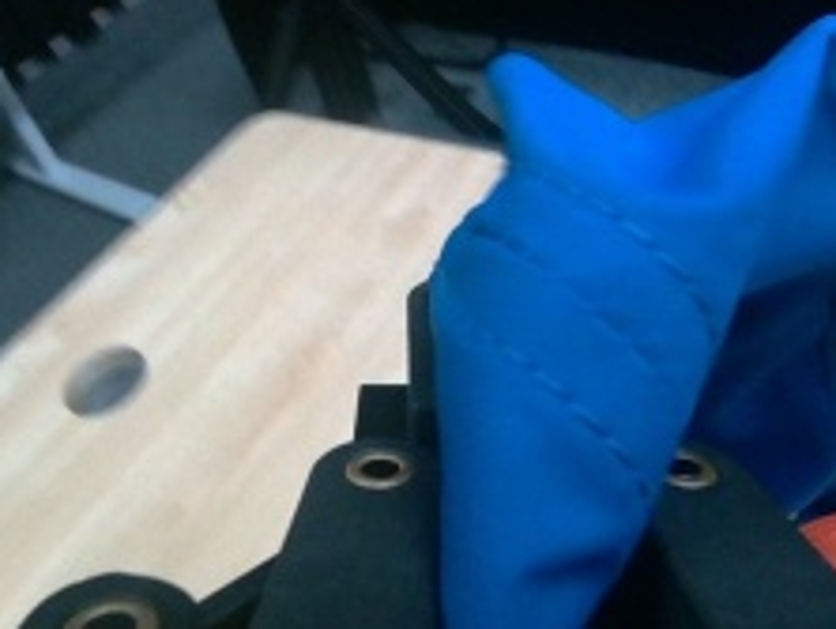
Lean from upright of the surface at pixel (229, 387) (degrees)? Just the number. 90
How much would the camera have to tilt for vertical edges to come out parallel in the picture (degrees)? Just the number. 44
